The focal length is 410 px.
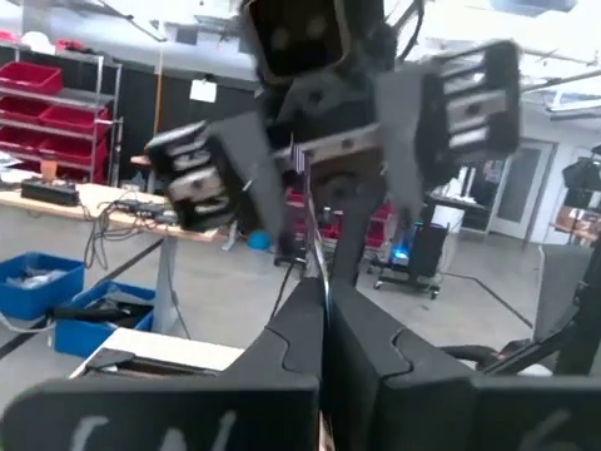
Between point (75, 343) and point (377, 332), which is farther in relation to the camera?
point (75, 343)

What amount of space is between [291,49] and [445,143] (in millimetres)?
87

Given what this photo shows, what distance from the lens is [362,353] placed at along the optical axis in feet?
0.229

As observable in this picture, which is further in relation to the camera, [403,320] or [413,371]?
[403,320]

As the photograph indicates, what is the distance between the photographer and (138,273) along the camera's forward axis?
3.210 meters

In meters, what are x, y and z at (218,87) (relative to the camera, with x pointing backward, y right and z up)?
(-4.759, -0.971, 1.633)

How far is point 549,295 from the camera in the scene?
46.91 inches

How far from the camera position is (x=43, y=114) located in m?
4.230

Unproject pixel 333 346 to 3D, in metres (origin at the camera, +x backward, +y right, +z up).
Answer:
(-0.089, 0.007, -0.026)

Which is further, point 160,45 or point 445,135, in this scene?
point 160,45

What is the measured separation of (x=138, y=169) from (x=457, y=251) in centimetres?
398.0

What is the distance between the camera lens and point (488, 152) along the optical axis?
7.93 inches

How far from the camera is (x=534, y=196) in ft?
16.295

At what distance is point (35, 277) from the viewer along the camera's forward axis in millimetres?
2506

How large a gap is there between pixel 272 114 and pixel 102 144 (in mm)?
4859

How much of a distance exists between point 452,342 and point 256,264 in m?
1.944

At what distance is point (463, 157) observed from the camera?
0.202 meters
